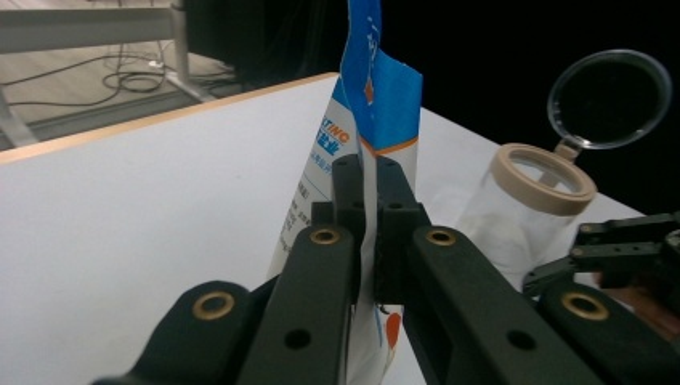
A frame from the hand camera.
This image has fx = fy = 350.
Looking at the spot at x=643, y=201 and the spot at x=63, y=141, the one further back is the spot at x=643, y=201.
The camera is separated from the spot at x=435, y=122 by 54.4 centimetres.
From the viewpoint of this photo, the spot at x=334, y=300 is 5.9 centimetres away.
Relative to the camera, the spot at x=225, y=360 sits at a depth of 5.0 centimetres.
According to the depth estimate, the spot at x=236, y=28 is 178.0 centimetres from the camera.
